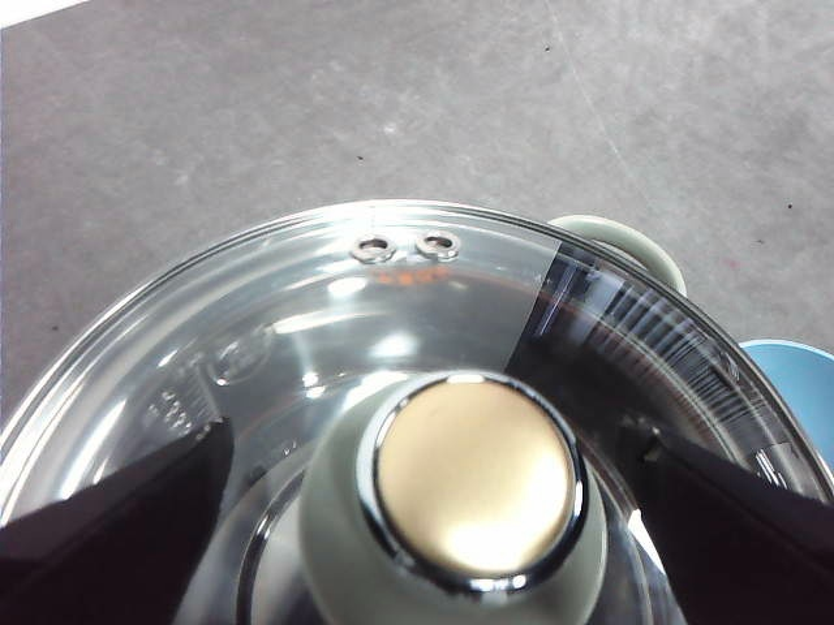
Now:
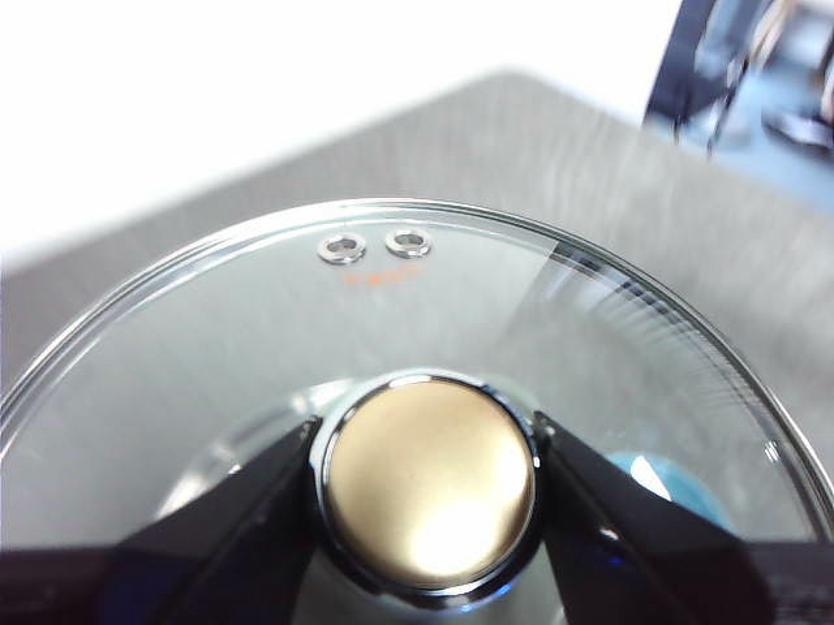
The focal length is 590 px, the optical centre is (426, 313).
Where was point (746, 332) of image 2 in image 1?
out of view
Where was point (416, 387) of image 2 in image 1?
moved
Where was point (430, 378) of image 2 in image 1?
moved
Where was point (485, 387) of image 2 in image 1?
moved
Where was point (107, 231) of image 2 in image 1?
[16, 35]
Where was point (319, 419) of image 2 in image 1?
moved
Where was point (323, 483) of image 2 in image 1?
moved
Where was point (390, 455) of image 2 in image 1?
moved
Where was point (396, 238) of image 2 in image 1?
moved
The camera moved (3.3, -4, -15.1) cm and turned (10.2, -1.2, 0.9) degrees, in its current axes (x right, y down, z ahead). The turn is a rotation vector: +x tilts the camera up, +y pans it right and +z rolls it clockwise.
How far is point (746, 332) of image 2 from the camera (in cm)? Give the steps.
In image 1: out of view, so can't triangulate
Estimated depth ≈ 62.7 cm
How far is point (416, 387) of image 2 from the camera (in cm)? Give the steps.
In image 1: it moved, so can't triangulate
Estimated depth ≈ 11.0 cm
